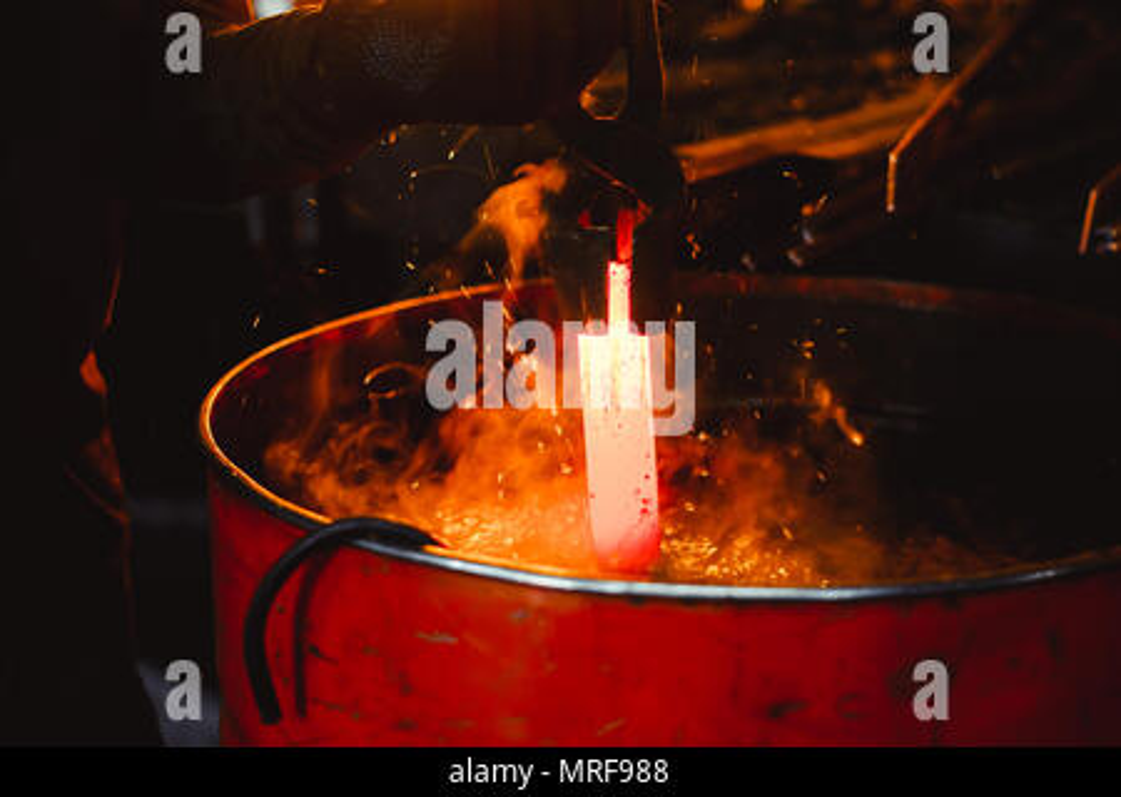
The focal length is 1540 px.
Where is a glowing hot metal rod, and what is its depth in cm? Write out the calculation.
Position in the image: (619, 429)
Endpoints: (621, 217), (626, 571)
Size in the image = sqrt((626 - 621)**2 + (571 - 217)**2) = 354 px
True size ~ 18.5 cm
Depth = focal length * true size / size in the image = 1540 * 18.5 / 354 = 80.5 cm
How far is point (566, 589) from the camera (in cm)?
68.5
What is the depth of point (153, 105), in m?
0.886
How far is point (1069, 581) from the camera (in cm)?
68.9
